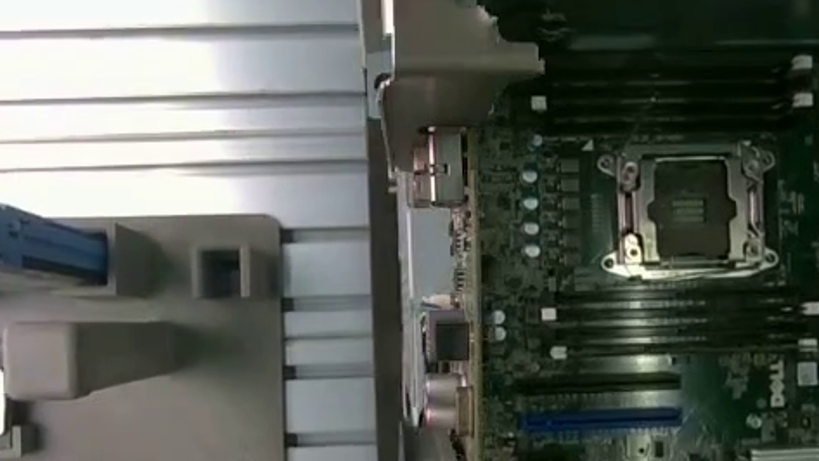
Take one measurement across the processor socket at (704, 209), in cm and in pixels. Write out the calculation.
True size ≈ 8.2 cm
Edges: (618, 213), (762, 208)
Size in pixels = sqrt((762 - 618)^2 + (213 - 208)^2) = 144 px
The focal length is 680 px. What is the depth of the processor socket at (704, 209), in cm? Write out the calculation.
Depth = focal length * true size / size in pixels = 680 * 8.2 / 144 = 38.7 cm
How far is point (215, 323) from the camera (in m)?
0.39
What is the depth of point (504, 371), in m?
0.38
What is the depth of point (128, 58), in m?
0.40
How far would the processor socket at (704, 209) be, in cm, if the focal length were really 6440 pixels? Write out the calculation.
Depth = focal length * true size / size in pixels = 6440 * 8.2 / 144 = 366.7 cm
